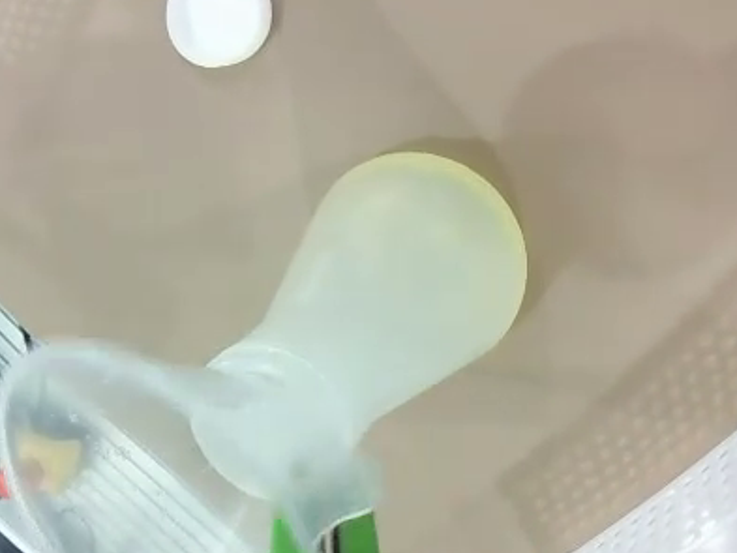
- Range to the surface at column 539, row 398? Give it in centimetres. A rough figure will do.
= 33
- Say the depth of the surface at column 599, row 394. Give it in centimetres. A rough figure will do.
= 32
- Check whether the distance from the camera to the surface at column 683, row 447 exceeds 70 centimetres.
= No.
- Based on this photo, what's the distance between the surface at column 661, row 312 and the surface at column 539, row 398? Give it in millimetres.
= 75
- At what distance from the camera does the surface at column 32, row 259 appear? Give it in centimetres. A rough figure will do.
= 42
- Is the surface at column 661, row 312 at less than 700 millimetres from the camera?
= Yes.
